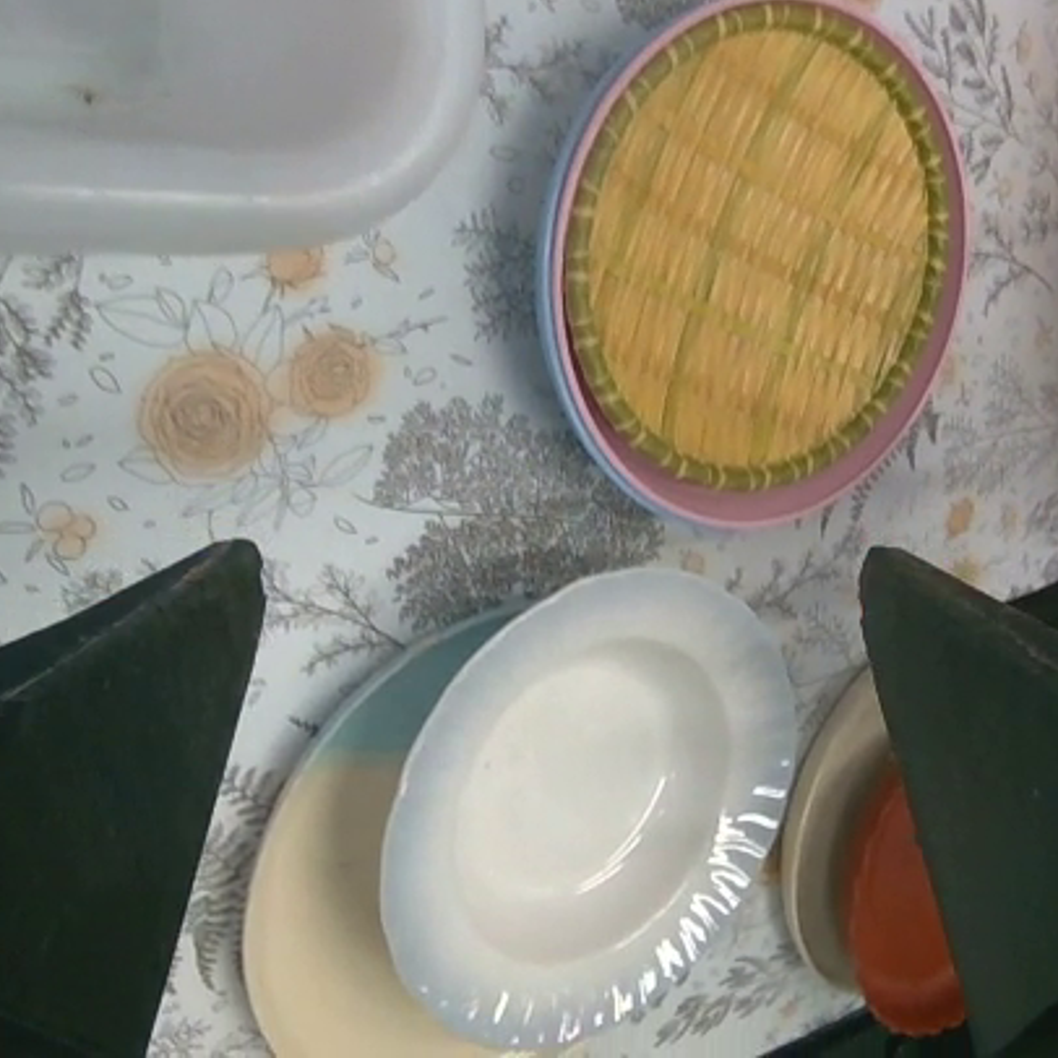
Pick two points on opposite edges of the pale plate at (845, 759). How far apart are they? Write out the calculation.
Actual span ≈ 14.4 cm
Edges: (811, 968), (852, 681)
Span in the image = √((852 - 811)² + (968 - 681)²) = 290 px
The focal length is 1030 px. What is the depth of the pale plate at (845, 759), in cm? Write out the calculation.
Distance = focal length · actual span / span in the image = 1030 · 14.4 / 290 = 51.1 cm
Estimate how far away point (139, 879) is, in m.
0.108
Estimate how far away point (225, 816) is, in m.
0.338
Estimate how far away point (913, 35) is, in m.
0.451
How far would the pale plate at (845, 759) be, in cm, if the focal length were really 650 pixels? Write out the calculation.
Distance = focal length · actual span / span in the image = 650 · 14.4 / 290 = 32.3 cm
